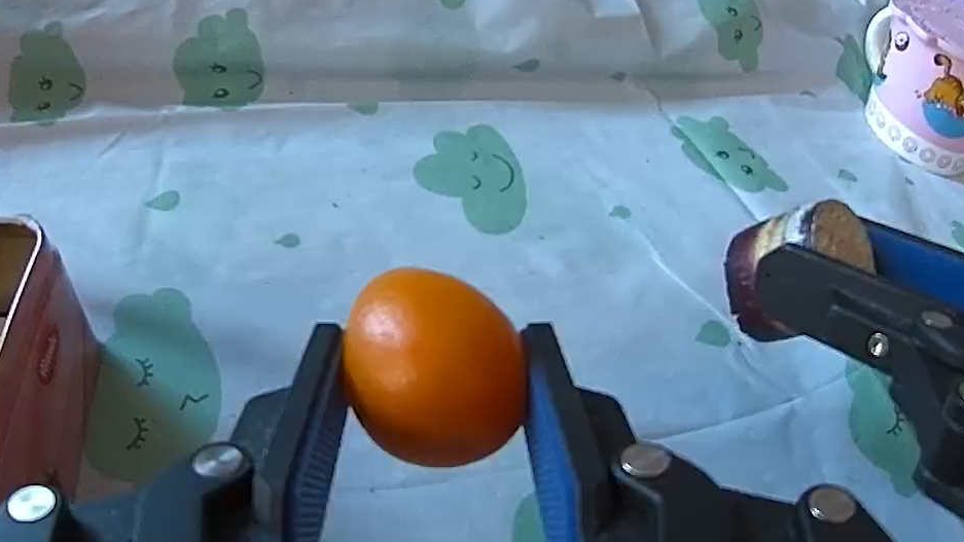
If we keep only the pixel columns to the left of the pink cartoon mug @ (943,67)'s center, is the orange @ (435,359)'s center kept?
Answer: Yes
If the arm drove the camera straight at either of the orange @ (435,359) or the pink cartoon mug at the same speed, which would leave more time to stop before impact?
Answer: The pink cartoon mug
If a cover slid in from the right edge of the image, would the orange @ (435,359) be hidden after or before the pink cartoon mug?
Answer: After
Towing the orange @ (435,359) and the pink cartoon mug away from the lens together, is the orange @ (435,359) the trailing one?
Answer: Yes
